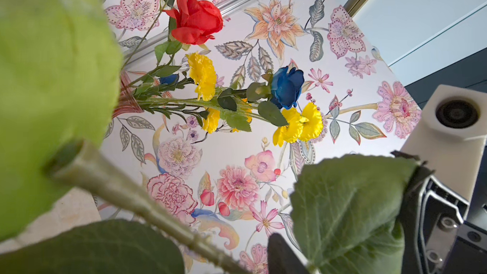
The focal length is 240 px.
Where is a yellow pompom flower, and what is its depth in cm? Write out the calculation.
Position in the image: (313, 125)
Endpoints: (309, 139), (314, 104)
Apparent span = √((314 − 309)² + (139 − 104)²) = 35 px
Physical span ≈ 6.7 cm
Depth = focal length × physical span ÷ apparent span = 240 × 6.7 ÷ 35 = 45.9 cm
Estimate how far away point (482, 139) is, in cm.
16.0
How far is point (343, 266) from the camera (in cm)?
10.0
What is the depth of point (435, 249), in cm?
13.8
